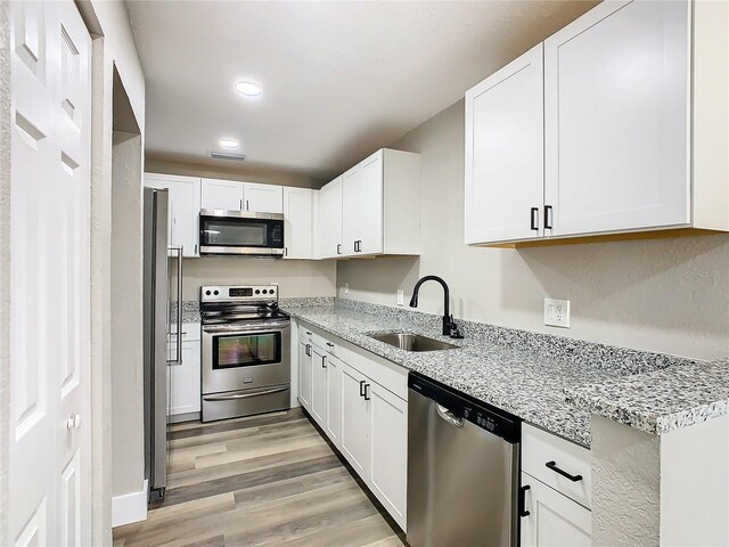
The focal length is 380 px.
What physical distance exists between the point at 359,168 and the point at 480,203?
1.42 m

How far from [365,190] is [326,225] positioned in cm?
90

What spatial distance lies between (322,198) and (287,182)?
65 cm

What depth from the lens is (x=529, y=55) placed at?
4.87 ft

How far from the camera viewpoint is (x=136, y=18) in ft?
5.25

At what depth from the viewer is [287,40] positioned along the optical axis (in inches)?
68.5

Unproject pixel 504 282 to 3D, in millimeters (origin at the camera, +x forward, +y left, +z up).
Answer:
(2033, -749, -46)

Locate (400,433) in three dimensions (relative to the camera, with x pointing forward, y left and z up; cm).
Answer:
(178, -17, -75)

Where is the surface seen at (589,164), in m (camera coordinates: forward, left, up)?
(1.28, -0.76, 0.37)

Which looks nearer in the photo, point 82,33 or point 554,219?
point 82,33

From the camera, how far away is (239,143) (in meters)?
3.14

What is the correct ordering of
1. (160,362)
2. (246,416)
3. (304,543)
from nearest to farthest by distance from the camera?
(304,543)
(160,362)
(246,416)

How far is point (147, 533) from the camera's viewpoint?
74.3 inches

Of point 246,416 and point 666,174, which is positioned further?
point 246,416

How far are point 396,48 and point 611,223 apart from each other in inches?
48.9

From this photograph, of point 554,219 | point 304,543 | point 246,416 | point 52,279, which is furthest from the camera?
point 246,416

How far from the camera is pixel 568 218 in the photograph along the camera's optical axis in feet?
4.45

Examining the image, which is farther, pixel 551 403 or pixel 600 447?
pixel 551 403

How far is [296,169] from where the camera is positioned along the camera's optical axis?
3.96 m

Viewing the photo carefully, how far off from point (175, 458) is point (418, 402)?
1.98 metres

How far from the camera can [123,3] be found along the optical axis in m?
1.48

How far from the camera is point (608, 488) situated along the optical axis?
68 centimetres

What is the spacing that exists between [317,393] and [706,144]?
106 inches
